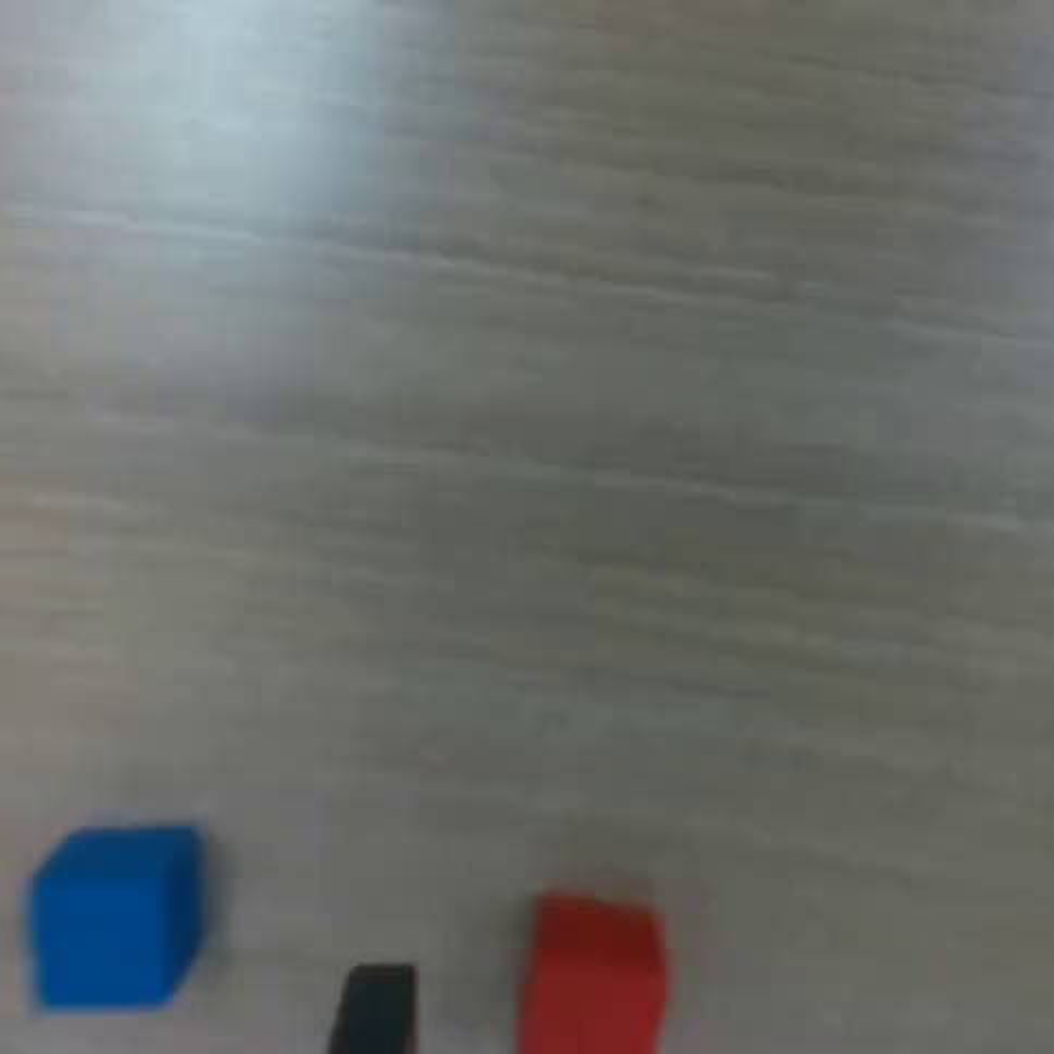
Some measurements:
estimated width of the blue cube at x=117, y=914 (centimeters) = 4
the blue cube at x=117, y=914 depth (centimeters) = 25
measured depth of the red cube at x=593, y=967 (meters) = 0.25
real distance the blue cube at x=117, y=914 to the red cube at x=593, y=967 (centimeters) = 9
